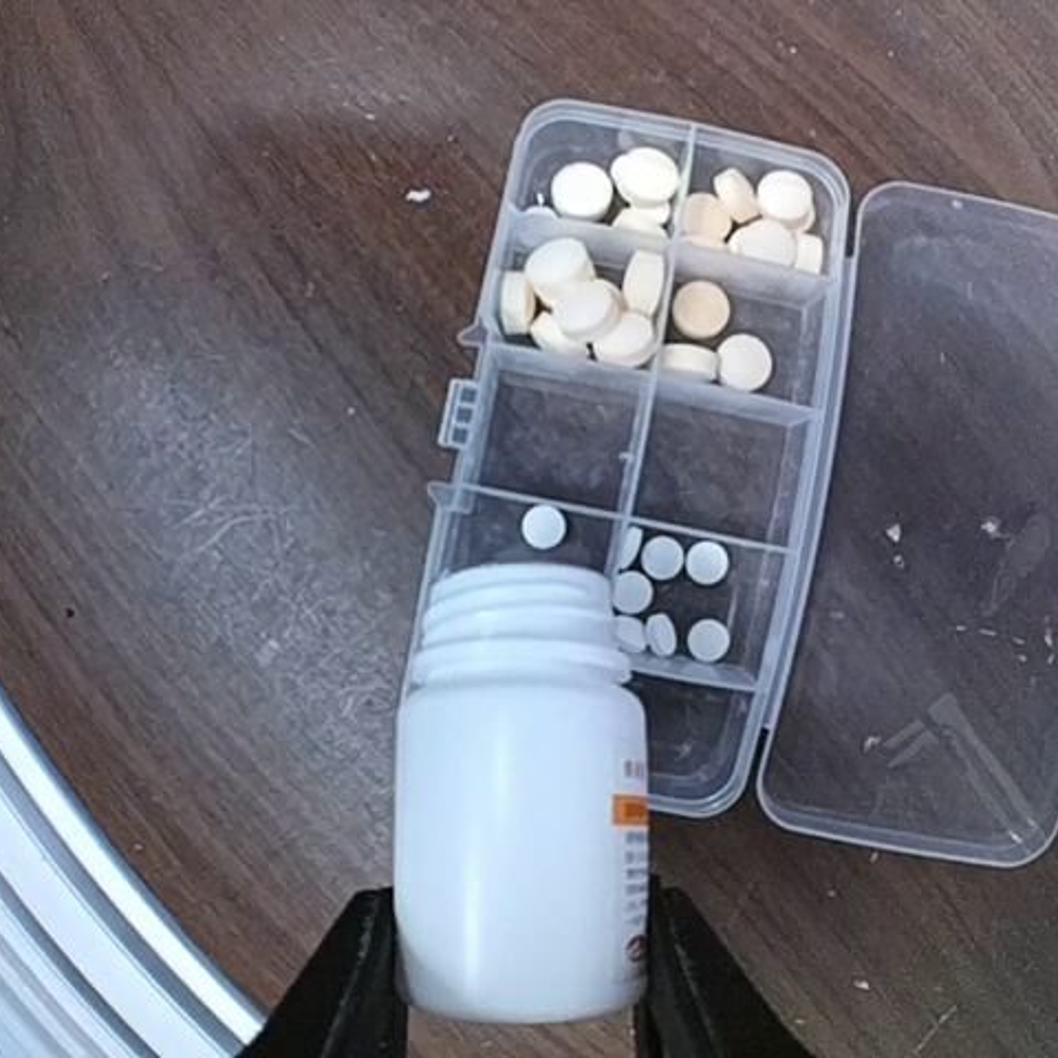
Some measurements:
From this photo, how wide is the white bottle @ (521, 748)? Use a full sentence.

In reality, the white bottle @ (521, 748) is 0.030 m wide.

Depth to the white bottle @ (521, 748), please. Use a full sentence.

In this image, the depth of the white bottle @ (521, 748) is roughly 0.080 m.

